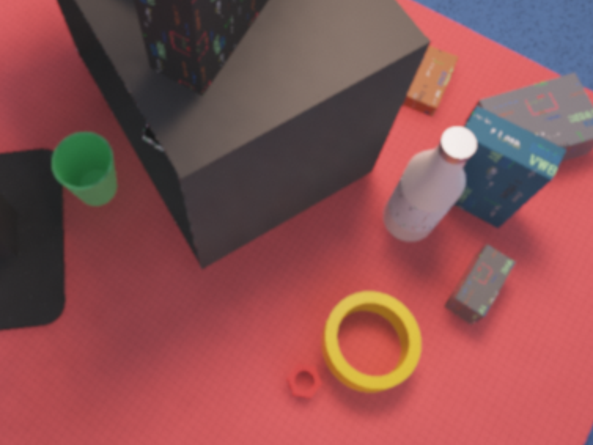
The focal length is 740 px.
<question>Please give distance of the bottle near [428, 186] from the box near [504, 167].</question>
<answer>0.085 metres</answer>
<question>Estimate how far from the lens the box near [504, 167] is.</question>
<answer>0.782 metres</answer>
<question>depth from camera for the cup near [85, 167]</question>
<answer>0.888 metres</answer>
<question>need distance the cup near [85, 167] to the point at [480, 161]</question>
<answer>0.456 metres</answer>
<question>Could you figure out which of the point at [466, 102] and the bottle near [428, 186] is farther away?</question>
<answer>The point at [466, 102]</answer>
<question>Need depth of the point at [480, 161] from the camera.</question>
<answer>0.795 metres</answer>
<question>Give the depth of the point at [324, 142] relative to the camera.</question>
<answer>0.711 metres</answer>
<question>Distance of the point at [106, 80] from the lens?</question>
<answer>0.936 metres</answer>
